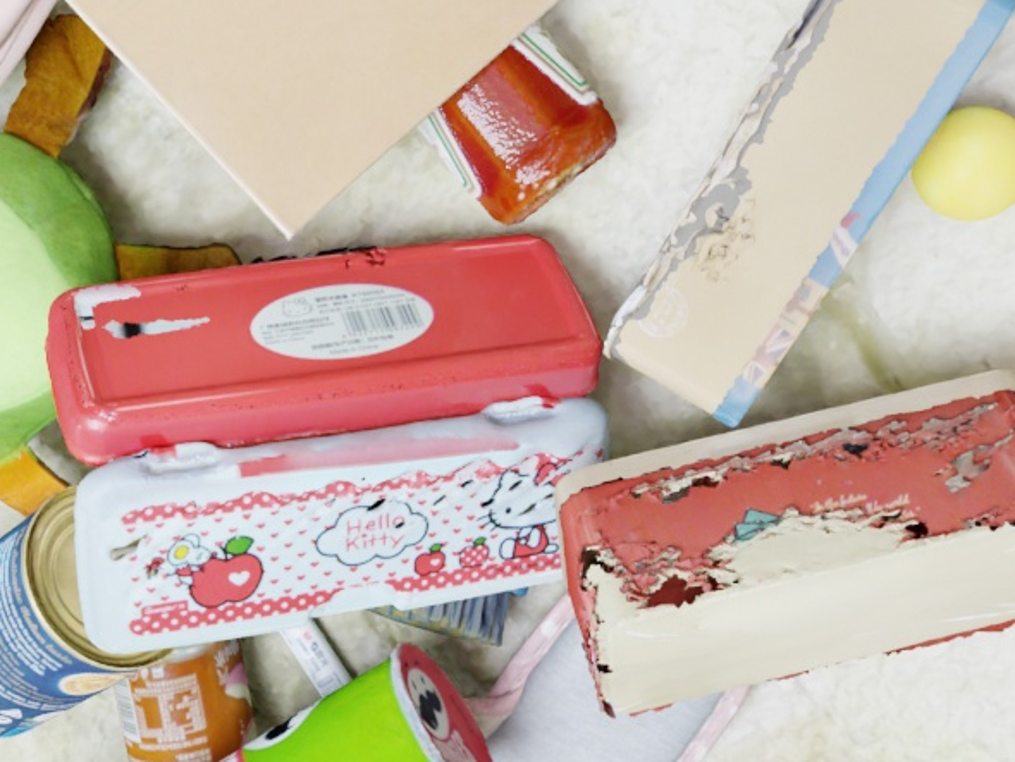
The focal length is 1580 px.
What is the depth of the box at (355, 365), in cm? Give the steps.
Edges: (49, 383), (586, 309)
True span ≈ 20.2 cm
Apparent span = √((586 − 49)² + (383 − 309)²) = 542 px
Distance from the camera = focal length × true span / apparent span = 1580 × 20.2 / 542 = 58.9 cm
